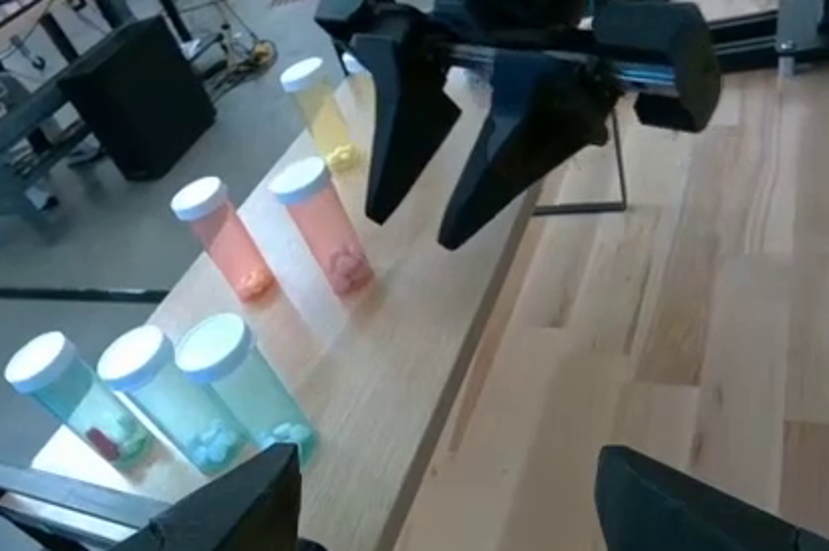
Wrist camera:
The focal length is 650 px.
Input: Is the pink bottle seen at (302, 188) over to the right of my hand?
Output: nope
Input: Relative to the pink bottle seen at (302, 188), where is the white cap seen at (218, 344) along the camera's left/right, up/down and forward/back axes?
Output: left: 20 millimetres, then down: 69 millimetres, then back: 57 millimetres
